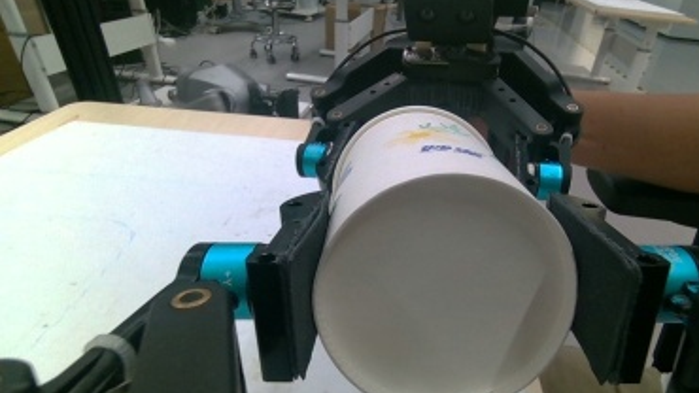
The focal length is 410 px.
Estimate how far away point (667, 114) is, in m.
0.307
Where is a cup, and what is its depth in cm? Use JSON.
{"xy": [446, 278], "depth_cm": 8.2}
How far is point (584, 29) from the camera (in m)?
3.607
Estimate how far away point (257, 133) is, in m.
0.550
